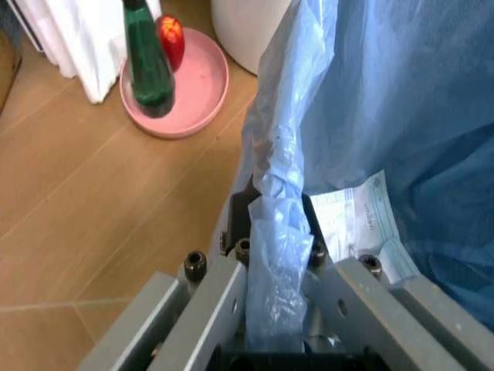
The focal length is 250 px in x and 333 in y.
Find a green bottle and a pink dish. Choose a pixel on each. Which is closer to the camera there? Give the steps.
Green bottle: pixel (151, 75), depth ≈ 41.9 cm
Pink dish: pixel (201, 77), depth ≈ 51.3 cm
Compare the depths: 41.9 < 51.3
Closer to the camera: green bottle
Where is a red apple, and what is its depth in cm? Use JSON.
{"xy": [170, 31], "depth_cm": 45.5}
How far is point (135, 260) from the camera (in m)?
0.390
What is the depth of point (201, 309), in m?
0.071
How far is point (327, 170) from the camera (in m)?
0.232
